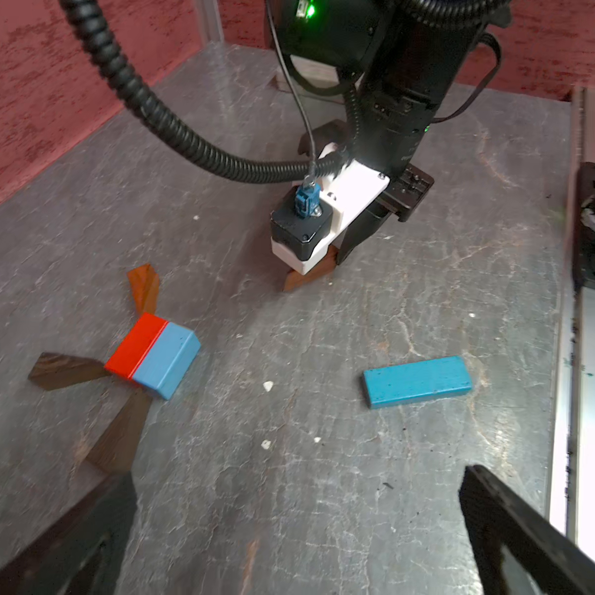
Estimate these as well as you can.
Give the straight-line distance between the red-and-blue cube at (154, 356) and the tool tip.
about 0.245 m
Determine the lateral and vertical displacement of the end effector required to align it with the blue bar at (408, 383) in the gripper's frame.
right by 0.097 m, down by 0.109 m
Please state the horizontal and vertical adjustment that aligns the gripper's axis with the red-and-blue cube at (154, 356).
left by 0.130 m, down by 0.095 m
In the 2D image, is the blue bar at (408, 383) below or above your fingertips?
above
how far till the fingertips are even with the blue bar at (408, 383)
about 0.166 m
